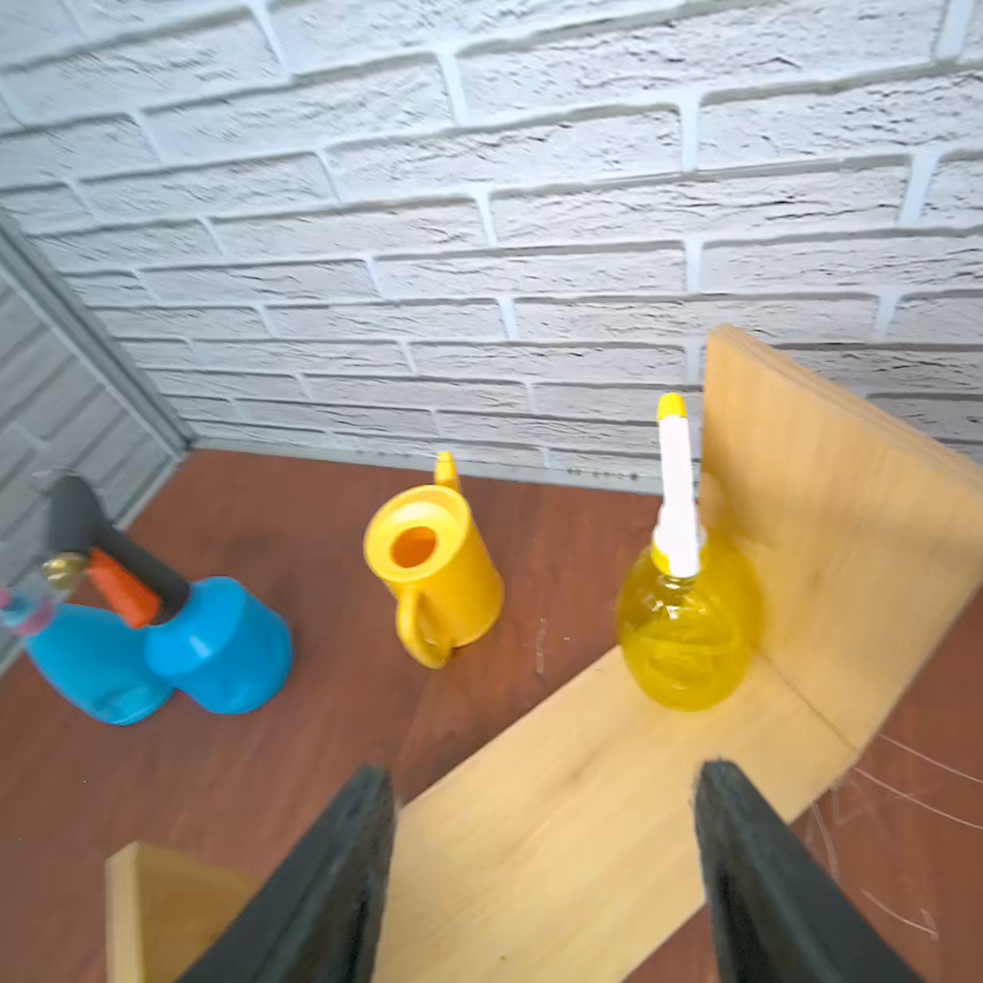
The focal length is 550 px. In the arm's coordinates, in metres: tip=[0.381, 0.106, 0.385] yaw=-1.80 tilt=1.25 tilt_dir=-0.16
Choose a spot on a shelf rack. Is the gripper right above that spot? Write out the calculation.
Shelf rack: pixel (556, 852)
Going straight down, the gripper lands: below the picture
Gap right in the picture ≈ -0.061 m
Gap up in the picture ≈ 0.062 m
Picture right, in the arm's axes = (cos(yaw), sin(yaw)) = (cos(-1.80), sin(-1.80)) = (-0.227, -0.974)
Picture up, in the arm's axes = (-sin(yaw), cos(yaw)) = (0.974, -0.227)
Move = gap right × picture right + gap up × picture up = -0.061 × (-0.227, -0.974) + 0.062 × (0.974, -0.227) = (0.074, 0.045) m
New position = tip + move = (0.381, 0.106) + (0.074, 0.045) = (0.455, 0.151) m
Distance to move = √(0.074² + 0.045²) = 0.087 m
Lined up (within 0.02 m)? 0.087 ≥ 0.02, so no
